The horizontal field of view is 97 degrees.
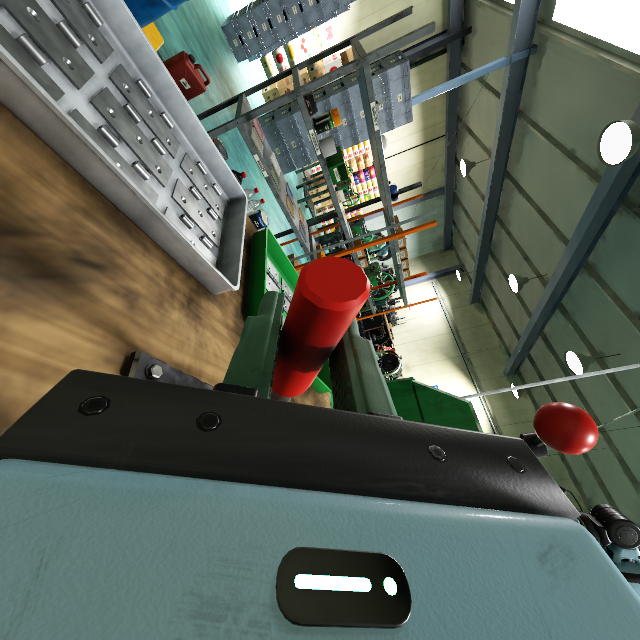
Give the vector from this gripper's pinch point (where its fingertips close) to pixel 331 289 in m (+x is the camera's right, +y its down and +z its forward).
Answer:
(0.011, -0.007, -0.059)

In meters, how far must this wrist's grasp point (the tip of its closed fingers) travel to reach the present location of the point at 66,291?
0.21

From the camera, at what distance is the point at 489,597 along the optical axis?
0.04m

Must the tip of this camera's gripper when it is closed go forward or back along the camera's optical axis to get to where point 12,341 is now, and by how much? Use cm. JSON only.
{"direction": "forward", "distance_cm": 3.3}

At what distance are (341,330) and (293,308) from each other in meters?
0.02

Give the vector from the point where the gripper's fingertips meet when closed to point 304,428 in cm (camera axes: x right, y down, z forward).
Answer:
(0.4, 2.6, -9.2)

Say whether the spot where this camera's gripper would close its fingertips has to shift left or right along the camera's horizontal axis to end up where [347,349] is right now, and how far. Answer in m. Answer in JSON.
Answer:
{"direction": "right", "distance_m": 0.019}

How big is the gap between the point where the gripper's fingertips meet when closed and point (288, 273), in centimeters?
60.3

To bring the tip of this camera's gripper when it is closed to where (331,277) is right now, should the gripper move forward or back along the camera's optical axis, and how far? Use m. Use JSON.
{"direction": "back", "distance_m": 0.056}

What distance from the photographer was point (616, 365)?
16.078 feet

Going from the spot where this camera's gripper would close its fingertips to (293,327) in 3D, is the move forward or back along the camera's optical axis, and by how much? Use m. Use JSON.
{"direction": "back", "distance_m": 0.045}

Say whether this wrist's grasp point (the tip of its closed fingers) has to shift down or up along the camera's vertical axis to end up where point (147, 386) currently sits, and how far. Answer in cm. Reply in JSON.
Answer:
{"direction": "down", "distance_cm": 1.7}

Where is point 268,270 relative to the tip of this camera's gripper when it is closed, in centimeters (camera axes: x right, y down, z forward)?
(-10.7, -10.7, 47.1)

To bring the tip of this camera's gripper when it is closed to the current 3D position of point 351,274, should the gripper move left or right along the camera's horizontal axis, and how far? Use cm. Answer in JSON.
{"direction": "right", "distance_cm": 1.8}

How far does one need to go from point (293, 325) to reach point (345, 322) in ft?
0.07

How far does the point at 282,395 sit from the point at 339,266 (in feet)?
0.28

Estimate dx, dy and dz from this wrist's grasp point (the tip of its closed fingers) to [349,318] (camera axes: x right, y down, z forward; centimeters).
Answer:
(1.8, 0.2, -5.5)

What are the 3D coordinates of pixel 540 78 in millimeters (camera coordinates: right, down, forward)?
(3797, -4159, 4834)

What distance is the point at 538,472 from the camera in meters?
0.07

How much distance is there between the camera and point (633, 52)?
10.858 feet
